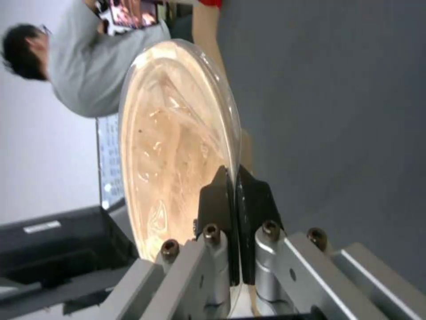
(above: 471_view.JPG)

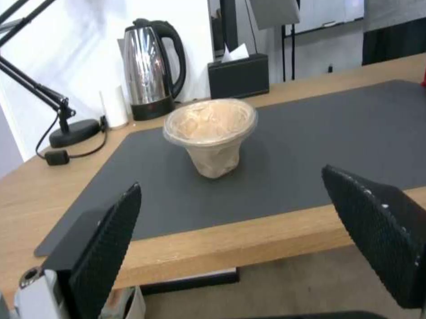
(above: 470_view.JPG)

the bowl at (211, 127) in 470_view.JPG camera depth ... 17.0in.
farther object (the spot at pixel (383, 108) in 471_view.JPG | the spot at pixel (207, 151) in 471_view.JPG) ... The spot at pixel (383, 108) in 471_view.JPG.
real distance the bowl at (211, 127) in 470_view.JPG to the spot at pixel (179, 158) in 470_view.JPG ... 3.1in.
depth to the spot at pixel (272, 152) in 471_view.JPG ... 16.7in.
